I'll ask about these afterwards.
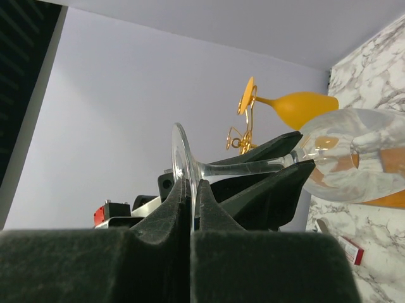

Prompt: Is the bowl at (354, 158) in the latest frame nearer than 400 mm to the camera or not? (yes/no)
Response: Yes.

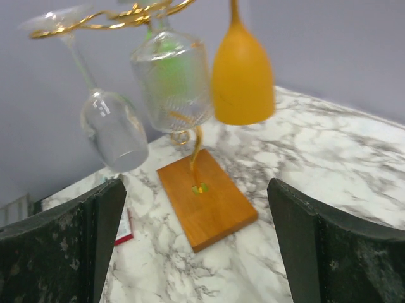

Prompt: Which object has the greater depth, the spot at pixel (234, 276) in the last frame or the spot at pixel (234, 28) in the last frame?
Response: The spot at pixel (234, 276) in the last frame.

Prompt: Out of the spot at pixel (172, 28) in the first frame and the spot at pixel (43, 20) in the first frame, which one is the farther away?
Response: The spot at pixel (43, 20) in the first frame.

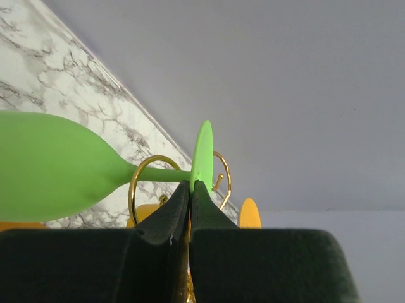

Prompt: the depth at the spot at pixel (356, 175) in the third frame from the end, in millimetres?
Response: 183 mm.

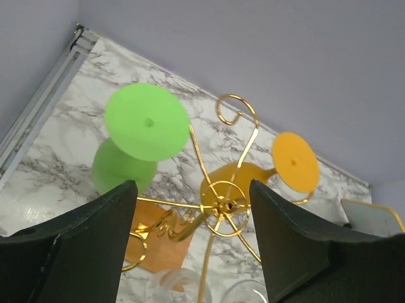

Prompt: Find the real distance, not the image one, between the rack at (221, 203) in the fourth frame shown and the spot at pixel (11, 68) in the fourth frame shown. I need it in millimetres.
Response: 396 mm.

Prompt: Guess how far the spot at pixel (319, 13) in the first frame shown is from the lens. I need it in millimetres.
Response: 654 mm.

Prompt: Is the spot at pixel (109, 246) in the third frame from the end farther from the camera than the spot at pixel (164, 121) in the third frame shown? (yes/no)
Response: No.

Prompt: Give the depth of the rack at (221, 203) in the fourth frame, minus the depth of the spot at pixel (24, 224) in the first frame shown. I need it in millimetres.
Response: -500 mm.

